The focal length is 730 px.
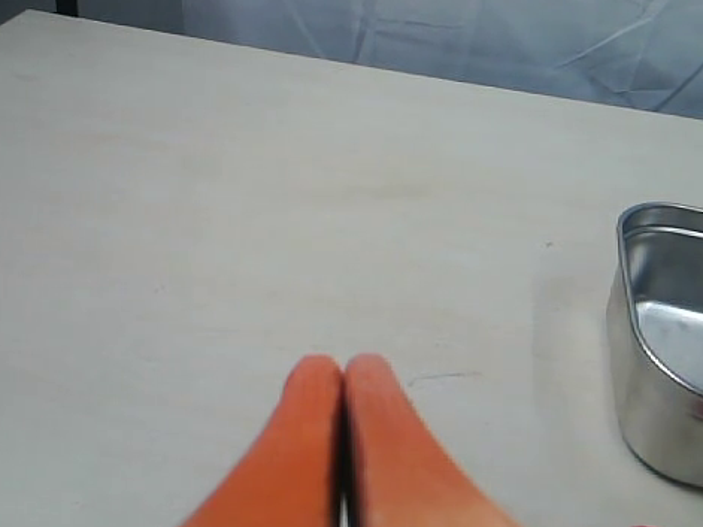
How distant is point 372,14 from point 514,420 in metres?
0.46

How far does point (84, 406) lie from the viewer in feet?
1.08

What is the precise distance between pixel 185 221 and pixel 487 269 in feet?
0.61

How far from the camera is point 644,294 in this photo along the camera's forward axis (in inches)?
16.95

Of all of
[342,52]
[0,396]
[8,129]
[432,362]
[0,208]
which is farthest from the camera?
[342,52]

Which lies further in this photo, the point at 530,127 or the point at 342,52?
the point at 342,52

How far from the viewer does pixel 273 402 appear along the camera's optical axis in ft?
1.13

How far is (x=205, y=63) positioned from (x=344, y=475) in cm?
57.0

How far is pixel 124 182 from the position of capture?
470 millimetres

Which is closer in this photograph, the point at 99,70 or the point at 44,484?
the point at 44,484

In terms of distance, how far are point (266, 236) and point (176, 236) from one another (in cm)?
5.3

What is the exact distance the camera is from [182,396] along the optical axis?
0.34 metres

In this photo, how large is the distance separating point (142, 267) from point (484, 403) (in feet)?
0.65

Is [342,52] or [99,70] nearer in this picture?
[99,70]

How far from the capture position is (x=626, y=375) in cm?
33.6

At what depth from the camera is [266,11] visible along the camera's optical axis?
709mm

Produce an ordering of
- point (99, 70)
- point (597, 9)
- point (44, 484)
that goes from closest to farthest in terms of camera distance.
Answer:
1. point (44, 484)
2. point (99, 70)
3. point (597, 9)

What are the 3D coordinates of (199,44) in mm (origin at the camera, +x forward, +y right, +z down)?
(652, -138, -198)

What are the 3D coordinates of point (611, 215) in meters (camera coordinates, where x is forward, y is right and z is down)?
(0.504, 0.176, -0.033)

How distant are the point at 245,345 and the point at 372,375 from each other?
270 millimetres

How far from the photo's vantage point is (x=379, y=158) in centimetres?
53.0

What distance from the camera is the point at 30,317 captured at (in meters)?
0.37

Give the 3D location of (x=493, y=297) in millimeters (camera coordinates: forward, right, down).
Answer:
(423, 81, 19)
